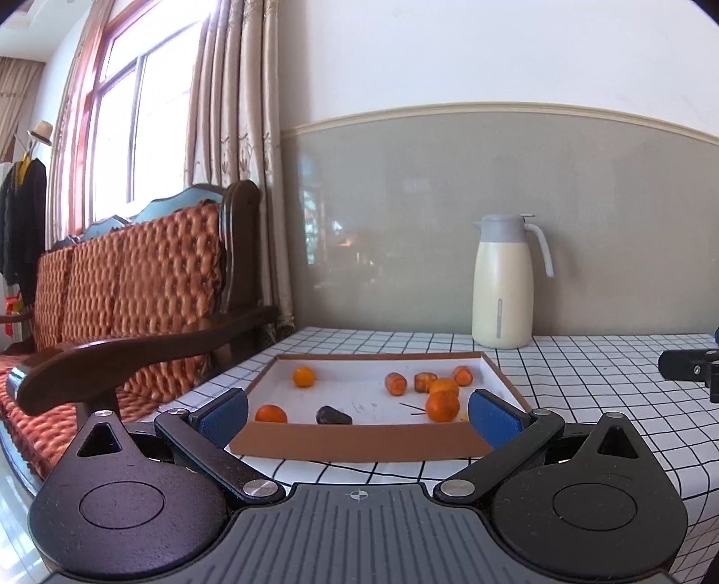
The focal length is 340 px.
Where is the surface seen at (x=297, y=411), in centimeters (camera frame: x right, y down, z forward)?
(-8.4, 13.6, 43.6)

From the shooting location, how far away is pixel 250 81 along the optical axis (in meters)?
0.77

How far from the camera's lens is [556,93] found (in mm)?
615

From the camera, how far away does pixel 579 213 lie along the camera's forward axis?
655mm

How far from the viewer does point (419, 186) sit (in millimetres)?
775

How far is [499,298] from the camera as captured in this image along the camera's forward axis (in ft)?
2.05

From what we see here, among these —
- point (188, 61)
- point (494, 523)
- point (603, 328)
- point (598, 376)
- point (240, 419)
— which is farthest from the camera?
point (188, 61)

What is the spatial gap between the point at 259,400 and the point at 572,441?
0.41 metres

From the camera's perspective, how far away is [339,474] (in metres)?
0.31

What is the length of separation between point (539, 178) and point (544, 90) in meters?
0.26

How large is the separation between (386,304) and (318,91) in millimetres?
648

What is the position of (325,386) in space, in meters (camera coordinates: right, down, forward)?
(-0.053, 0.117, 0.507)

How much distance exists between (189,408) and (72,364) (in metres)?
0.19

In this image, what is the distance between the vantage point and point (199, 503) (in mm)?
52

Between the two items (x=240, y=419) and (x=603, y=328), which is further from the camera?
(x=603, y=328)

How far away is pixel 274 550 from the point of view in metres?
0.04

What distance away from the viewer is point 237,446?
328 mm

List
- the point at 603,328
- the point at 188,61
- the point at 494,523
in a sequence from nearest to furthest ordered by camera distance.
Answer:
the point at 494,523 → the point at 603,328 → the point at 188,61

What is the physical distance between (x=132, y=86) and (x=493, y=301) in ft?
6.33

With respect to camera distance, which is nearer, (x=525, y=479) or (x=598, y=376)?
(x=525, y=479)

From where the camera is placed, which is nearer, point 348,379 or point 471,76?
point 348,379

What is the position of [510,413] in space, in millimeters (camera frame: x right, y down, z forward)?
(51, 35, 102)

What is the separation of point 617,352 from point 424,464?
524 millimetres
